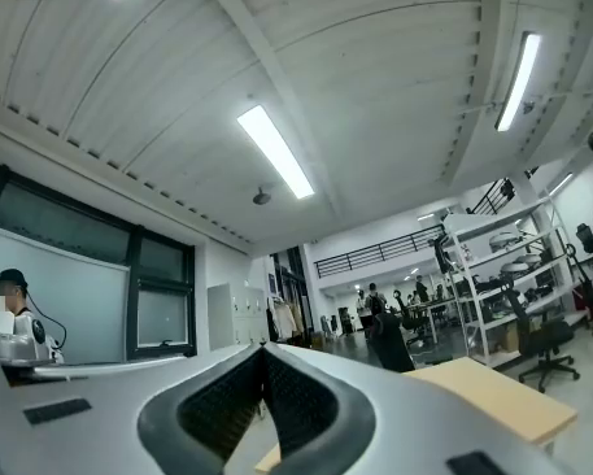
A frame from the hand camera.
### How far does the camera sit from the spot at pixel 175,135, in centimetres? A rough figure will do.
141 centimetres

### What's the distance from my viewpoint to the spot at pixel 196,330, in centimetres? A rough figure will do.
219 centimetres

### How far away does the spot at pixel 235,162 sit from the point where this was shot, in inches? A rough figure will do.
74 inches

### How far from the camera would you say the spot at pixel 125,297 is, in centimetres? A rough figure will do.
159 centimetres

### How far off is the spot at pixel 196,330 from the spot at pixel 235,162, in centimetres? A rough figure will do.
213 centimetres

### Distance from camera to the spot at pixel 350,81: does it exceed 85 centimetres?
Yes

